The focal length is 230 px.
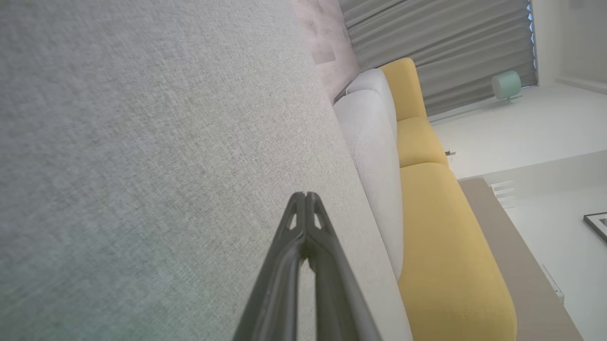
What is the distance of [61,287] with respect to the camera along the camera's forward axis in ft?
0.283

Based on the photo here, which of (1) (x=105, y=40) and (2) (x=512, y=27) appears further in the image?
(2) (x=512, y=27)

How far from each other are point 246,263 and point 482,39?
389.3cm

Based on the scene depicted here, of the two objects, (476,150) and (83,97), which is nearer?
(83,97)

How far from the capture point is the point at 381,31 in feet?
9.843

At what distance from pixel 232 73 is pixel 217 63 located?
0.59 inches

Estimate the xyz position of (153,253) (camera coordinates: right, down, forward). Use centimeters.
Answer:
(-7.7, 3.6, 11.7)

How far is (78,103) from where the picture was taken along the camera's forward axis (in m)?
0.103

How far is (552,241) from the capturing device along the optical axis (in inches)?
50.08

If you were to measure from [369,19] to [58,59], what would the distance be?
3689mm

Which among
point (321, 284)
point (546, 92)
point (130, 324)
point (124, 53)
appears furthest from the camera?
point (546, 92)

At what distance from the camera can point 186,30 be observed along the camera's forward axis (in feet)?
0.568

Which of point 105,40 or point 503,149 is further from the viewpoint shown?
point 503,149

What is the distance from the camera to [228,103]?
193mm

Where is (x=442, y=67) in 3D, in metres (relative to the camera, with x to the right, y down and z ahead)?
(1.839, -1.530, 3.001)

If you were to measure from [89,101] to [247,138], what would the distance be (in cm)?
10.9

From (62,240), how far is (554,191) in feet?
7.751

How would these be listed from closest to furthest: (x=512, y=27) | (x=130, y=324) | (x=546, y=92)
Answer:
(x=130, y=324), (x=546, y=92), (x=512, y=27)

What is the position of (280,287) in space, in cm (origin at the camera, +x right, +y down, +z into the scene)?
(-0.6, 2.8, 6.1)

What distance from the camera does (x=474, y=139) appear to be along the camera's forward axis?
207.0 cm

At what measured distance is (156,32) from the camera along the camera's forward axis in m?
0.148

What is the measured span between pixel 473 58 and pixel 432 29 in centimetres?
65.0

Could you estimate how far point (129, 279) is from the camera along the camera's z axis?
0.349 feet
